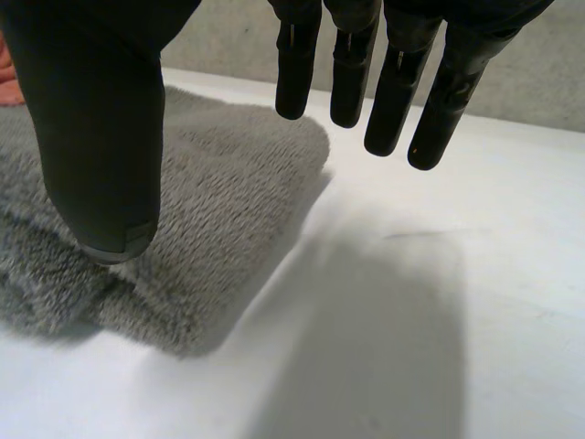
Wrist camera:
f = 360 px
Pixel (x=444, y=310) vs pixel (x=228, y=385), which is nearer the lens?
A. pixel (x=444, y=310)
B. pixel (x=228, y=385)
B

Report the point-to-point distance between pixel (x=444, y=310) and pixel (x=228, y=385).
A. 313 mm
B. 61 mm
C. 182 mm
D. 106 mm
D

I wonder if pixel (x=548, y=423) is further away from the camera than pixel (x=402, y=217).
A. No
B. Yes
A

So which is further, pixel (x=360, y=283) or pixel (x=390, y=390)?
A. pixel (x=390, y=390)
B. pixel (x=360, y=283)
B

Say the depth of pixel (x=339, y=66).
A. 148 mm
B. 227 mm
A

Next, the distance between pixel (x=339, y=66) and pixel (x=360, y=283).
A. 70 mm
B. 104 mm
B

